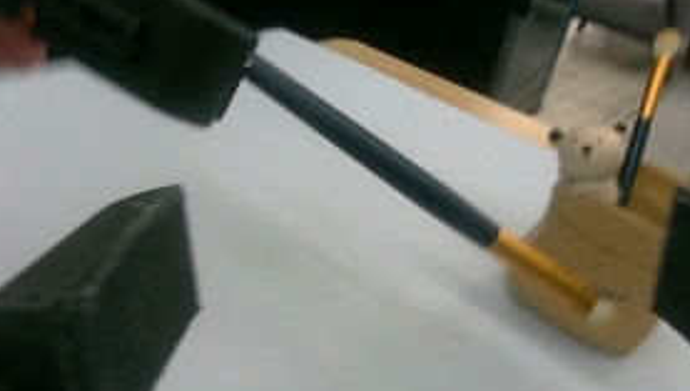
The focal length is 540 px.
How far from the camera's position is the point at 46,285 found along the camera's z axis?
0.065 m

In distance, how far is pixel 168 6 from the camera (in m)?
0.116

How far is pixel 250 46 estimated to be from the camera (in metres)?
0.121

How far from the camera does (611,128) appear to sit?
231 millimetres

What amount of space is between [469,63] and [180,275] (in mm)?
1512

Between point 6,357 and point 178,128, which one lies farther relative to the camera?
point 178,128

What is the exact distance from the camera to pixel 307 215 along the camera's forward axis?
327 millimetres

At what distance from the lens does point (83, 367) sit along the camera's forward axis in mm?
63

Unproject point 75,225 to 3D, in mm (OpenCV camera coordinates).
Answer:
(-141, 16, 297)

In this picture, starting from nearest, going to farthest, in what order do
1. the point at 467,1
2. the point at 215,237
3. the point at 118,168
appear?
the point at 215,237 < the point at 118,168 < the point at 467,1

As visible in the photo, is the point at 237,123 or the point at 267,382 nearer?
the point at 267,382

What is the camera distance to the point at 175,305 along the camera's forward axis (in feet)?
0.273

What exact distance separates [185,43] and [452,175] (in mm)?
293

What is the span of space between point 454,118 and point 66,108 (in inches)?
11.84

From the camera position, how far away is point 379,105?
47.3 cm

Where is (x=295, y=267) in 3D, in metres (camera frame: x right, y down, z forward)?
(-0.026, 0.038, 0.287)

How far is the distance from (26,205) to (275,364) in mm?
173
